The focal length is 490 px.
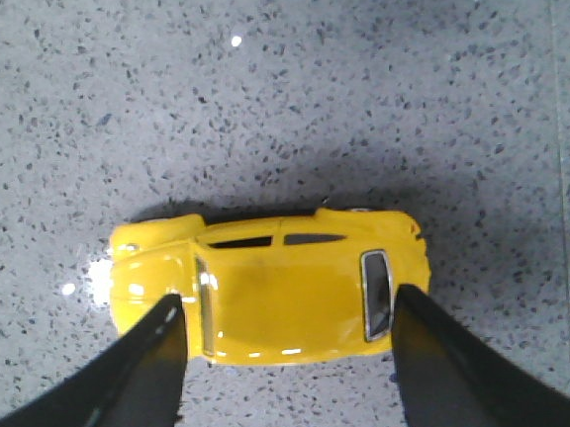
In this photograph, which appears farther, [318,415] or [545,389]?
[318,415]

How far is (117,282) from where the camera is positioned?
0.154 m

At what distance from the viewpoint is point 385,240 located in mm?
146

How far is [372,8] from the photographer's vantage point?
0.533ft

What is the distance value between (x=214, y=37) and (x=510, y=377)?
0.450ft

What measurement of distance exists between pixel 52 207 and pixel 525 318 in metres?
0.171

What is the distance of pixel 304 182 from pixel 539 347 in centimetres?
10.0

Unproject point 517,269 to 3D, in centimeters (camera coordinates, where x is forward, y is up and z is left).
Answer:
(17.0, -1.9, -8.0)

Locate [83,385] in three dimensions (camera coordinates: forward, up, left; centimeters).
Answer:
(7.7, -2.6, 3.1)

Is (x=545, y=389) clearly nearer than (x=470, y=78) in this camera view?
Yes

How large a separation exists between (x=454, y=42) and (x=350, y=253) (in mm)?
82

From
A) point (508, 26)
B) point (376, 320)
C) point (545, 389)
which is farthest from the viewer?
point (508, 26)

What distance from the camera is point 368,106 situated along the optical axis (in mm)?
166

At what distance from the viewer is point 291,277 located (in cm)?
13.7

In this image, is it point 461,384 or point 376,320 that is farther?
point 376,320

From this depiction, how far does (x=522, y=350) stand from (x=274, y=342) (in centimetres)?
9.3

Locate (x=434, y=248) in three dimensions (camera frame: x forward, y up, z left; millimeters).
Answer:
(171, -12, -52)

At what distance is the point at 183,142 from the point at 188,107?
0.013m

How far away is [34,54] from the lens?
0.169 m

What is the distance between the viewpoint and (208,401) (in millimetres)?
181

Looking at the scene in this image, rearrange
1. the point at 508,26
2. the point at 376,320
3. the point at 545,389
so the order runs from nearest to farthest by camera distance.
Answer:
the point at 545,389 < the point at 376,320 < the point at 508,26

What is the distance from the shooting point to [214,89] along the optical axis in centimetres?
16.8

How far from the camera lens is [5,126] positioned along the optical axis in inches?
6.79
